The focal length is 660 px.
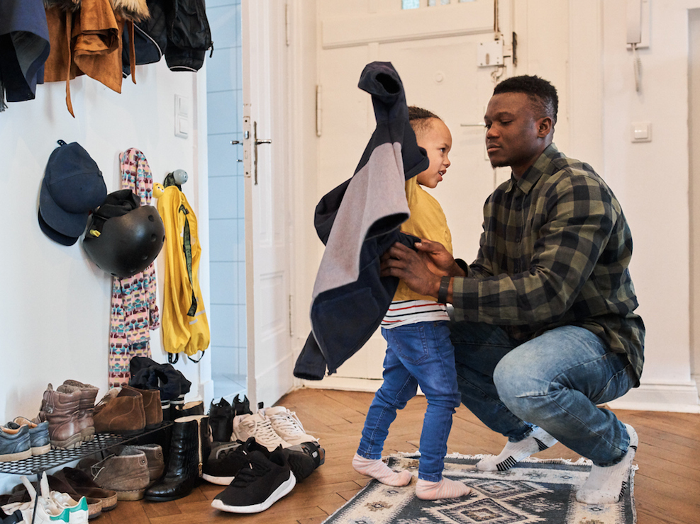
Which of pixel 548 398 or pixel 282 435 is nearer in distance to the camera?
pixel 548 398

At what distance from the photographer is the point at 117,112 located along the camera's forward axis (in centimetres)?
230

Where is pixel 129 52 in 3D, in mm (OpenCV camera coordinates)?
(-679, -647, 2060)

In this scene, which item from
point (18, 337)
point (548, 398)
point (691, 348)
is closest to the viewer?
point (548, 398)

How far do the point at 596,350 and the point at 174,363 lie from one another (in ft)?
5.30

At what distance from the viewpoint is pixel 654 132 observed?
2.76 m

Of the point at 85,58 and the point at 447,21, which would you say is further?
the point at 447,21

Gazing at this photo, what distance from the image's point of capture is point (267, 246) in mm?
2833

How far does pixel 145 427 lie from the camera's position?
187cm

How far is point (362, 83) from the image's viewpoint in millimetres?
1424

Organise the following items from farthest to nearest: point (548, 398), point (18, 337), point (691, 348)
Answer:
point (691, 348) → point (18, 337) → point (548, 398)

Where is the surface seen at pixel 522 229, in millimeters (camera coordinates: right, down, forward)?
(461, -86, 1744)

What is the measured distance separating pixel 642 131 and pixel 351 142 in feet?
4.41

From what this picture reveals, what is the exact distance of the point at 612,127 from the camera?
281cm

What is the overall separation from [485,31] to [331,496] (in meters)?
2.22

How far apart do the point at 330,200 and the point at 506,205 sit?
519 mm

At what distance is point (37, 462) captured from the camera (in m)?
1.60

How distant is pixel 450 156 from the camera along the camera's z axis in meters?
3.05

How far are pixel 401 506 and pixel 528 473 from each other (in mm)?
450

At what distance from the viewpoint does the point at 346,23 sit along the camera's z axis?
3242 millimetres

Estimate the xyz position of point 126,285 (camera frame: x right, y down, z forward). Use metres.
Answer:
(-0.77, 0.08, 2.29)

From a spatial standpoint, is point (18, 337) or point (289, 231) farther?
point (289, 231)

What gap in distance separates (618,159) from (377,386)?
1.49 metres
